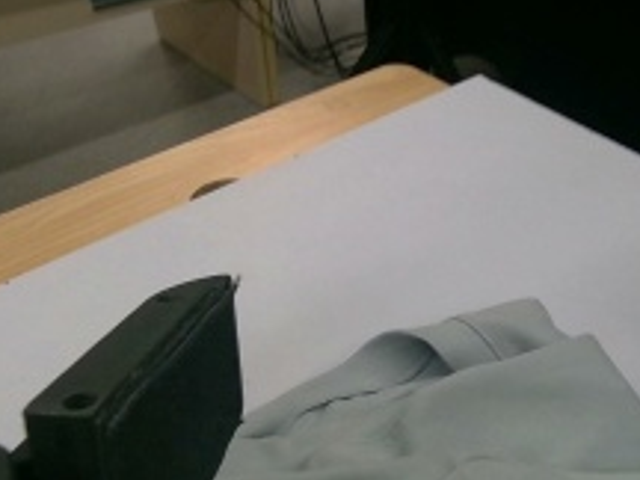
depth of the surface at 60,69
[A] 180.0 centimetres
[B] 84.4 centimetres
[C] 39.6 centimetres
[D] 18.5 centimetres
[A]
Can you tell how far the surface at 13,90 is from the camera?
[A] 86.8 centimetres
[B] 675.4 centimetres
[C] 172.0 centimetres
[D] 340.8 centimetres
[C]
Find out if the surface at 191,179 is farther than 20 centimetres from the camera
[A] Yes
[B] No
[A]
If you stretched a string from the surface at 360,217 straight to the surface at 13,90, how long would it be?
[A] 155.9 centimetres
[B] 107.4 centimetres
[A]
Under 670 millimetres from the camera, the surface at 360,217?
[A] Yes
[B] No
[A]
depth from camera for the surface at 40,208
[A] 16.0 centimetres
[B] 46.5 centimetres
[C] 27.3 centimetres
[B]
